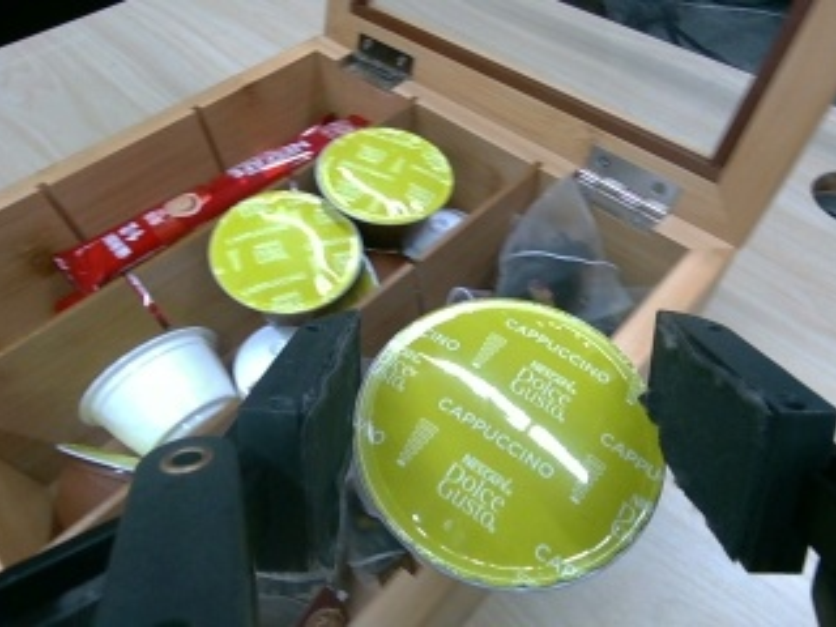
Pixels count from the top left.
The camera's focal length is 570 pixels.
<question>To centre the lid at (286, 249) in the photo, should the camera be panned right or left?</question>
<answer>left</answer>
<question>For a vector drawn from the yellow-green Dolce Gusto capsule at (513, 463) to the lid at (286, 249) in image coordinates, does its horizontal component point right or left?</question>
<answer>left</answer>
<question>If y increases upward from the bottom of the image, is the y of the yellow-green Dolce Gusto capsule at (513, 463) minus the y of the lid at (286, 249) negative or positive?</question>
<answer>negative</answer>
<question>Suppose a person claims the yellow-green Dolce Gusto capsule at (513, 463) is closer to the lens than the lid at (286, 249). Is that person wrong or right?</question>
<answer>right</answer>
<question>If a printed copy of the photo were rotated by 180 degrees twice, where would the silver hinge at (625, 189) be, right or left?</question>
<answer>right</answer>
